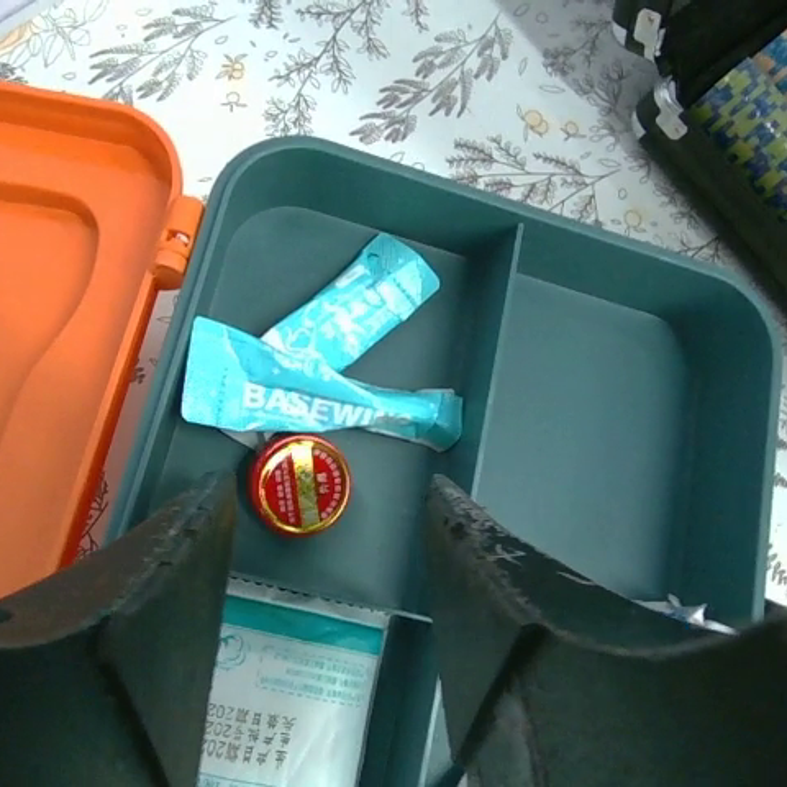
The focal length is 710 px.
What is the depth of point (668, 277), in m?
0.195
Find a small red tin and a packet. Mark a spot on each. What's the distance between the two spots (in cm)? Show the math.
Small red tin: pixel (299, 474), depth ≈ 17.3 cm
Packet: pixel (256, 389), depth ≈ 17.2 cm
Difference in the image plane ≈ 2.3 cm
Depth difference = 17.3 - 17.2 = 0.1 cm
Distance = √(difference in the image plane² + depth difference²) = √(2.3² + 0.1²) = 2.3 cm
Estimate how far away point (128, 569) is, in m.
0.091
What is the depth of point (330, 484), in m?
0.175
